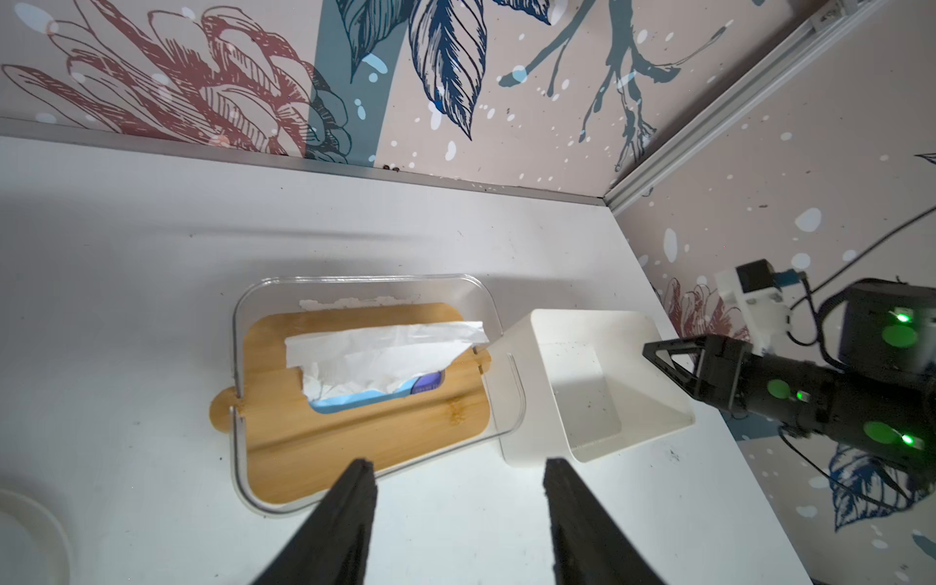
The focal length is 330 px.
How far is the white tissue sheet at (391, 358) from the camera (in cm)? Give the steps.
Physical size ≈ 10.3 cm
Endpoints: (300, 368), (463, 351)
Apparent size = √((463 − 300)² + (368 − 351)²) = 164 px
Depth = focal length × physical size / apparent size = 330 × 10.3 / 164 = 20.7 cm
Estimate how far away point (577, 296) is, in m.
0.524
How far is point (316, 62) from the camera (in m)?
0.338
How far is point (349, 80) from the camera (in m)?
0.365
